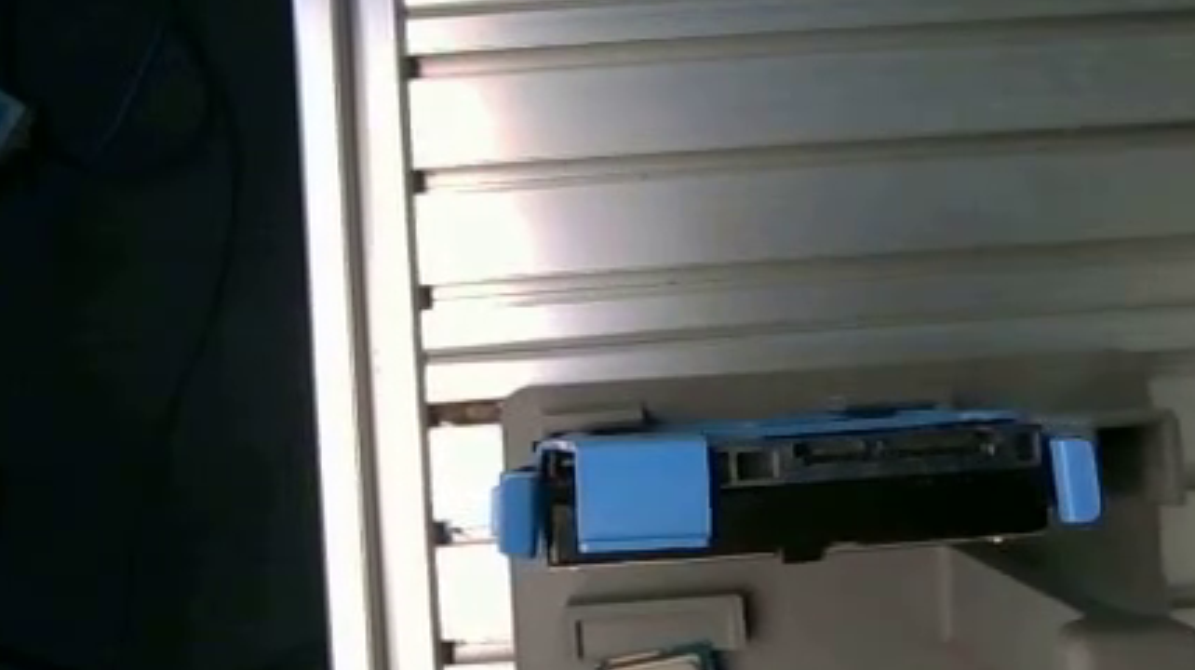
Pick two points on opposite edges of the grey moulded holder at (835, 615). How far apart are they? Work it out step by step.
Physical size ≈ 21.7 cm
Edges: (520, 633), (1167, 598)
Apparent size = √((1167 − 520)² + (633 − 598)²) = 648 px
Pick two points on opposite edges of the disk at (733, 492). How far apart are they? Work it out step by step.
Physical size ≈ 11.4 cm
Edges: (495, 510), (1093, 466)
Apparent size = √((1093 − 495)² + (510 − 466)²) = 600 px
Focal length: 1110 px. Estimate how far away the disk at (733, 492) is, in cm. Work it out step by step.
Distance = focal length × physical size / apparent size = 1110 × 11.4 / 600 = 21.1 cm
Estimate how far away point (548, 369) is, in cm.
37.5
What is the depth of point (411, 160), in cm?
37.9
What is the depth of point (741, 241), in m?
0.378
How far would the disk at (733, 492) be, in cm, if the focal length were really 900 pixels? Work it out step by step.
Distance = focal length × physical size / apparent size = 900 × 11.4 / 600 = 17.1 cm
